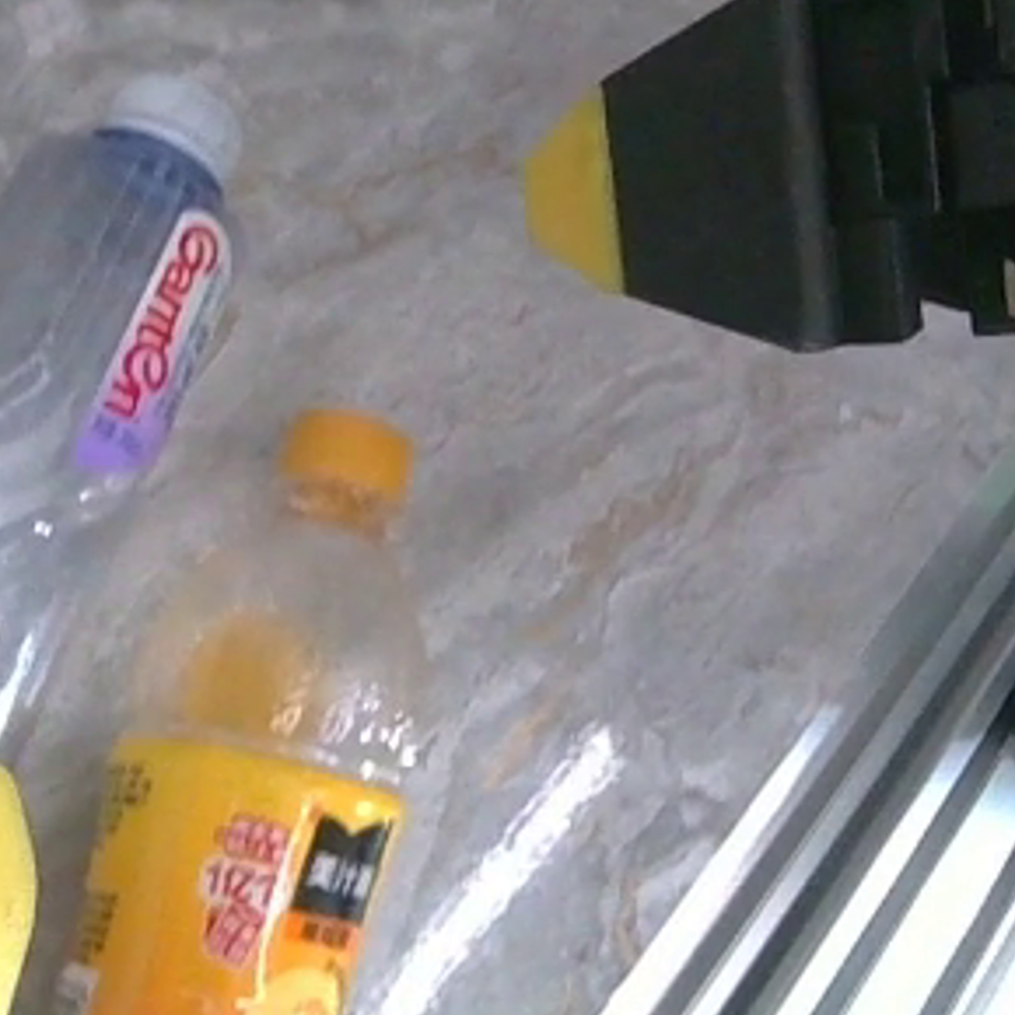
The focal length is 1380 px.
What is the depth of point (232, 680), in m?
0.294
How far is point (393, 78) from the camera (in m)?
0.399
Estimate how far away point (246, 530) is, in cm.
33.5
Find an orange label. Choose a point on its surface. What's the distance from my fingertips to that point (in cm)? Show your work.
Where the fingertips would meet: pixel (561, 844), depth ≈ 9.3 cm
Orange label: pixel (232, 869), depth ≈ 26.0 cm
Forward = object depth - fingertip depth = 26.0 - 9.3 = 16.7 cm
Right of the fingertips ≈ -6.0 cm
Down from the fingertips ≈ 6.8 cm
Total distance = √(forward² + right² + down²) = √(16.7² + (-6.0)² + 6.8²) = 19.0 cm
